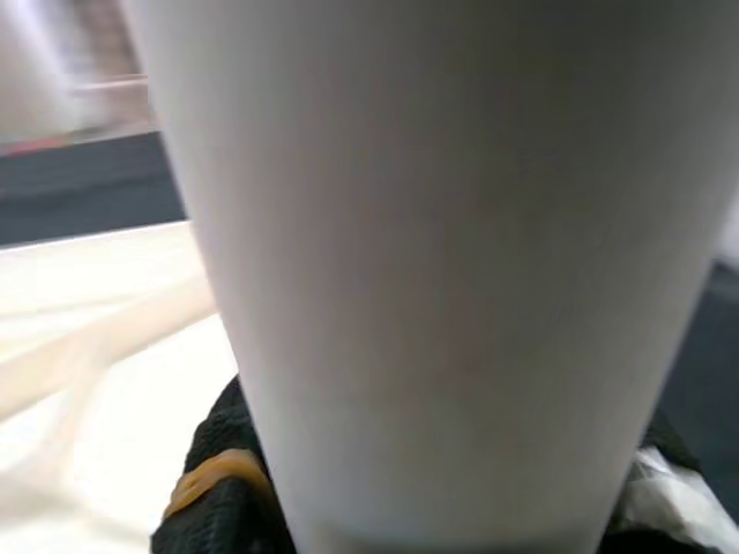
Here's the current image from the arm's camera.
Of the pair the spot at pixel x=96, y=516 and the spot at pixel x=218, y=19, the one farther out is the spot at pixel x=96, y=516.
Of the spot at pixel x=442, y=66 and the spot at pixel x=521, y=472, the one farther from the camera is the spot at pixel x=521, y=472.
In camera coordinates, the spot at pixel x=665, y=456 has a depth of 0.062 m.
The segment joining the spot at pixel x=96, y=516 and the spot at pixel x=416, y=299 has a length of 0.183 m.
